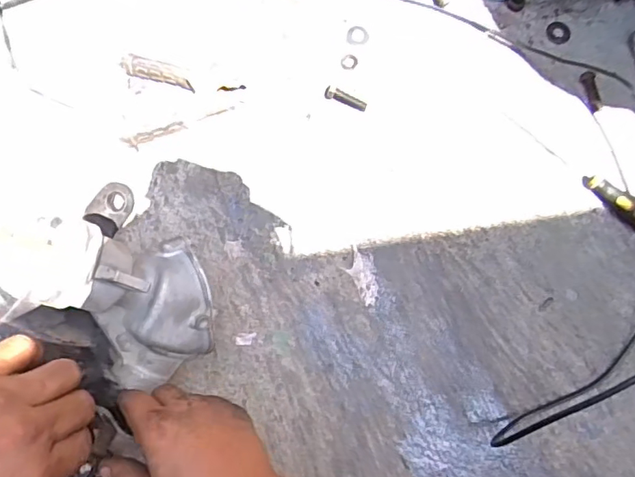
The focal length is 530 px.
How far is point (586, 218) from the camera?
1.909 ft

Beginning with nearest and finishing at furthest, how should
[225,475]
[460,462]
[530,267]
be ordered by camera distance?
[225,475], [460,462], [530,267]

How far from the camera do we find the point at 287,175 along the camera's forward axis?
579 mm

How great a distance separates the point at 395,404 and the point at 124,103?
0.435 m

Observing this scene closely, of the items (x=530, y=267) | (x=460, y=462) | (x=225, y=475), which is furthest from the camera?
(x=530, y=267)

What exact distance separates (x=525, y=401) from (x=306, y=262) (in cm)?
25.7

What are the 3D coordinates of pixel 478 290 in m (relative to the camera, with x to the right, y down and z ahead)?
(0.167, 0.054, 0.552)

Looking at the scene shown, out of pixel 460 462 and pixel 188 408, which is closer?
pixel 188 408

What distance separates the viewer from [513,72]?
0.620 metres

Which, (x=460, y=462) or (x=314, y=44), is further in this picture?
(x=314, y=44)

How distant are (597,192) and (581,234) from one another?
0.161 ft

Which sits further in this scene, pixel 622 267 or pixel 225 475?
pixel 622 267

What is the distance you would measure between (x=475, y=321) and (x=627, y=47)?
38.6 cm

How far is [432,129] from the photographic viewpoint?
23.53 inches

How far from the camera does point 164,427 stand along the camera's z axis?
34.5 centimetres

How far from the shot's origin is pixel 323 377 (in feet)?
1.723

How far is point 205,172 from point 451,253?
27.6 centimetres

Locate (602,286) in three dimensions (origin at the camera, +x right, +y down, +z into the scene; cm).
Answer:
(30.1, 5.0, 56.6)

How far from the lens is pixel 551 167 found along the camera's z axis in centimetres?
59.6

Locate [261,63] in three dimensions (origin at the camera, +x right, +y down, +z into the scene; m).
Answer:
(-0.064, -0.200, 0.606)

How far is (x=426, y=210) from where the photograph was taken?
22.65 inches

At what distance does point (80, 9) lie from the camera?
618 mm

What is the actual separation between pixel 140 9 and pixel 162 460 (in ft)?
1.665
